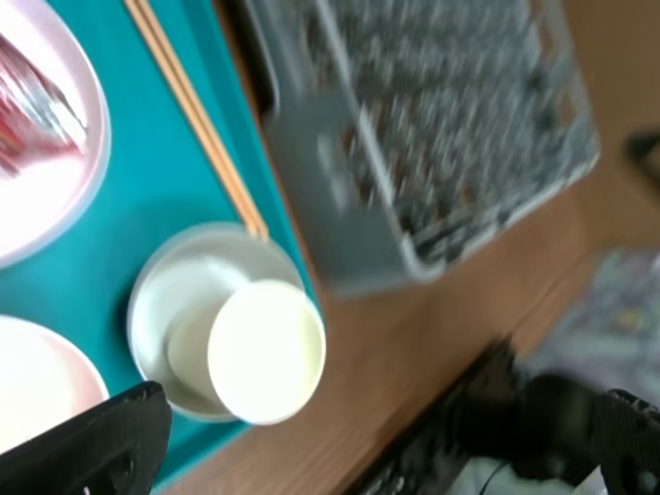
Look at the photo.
- To tow the red wrapper near (4, 102) toward the nearer side edge of the picture, do you pull it right?
= no
- Is the plate near (7, 213) closer to the image's right edge than to its left edge?
= no
- From the camera's view, which way, right or left, would the gripper need to slide to meet the red wrapper near (4, 102)?
= left
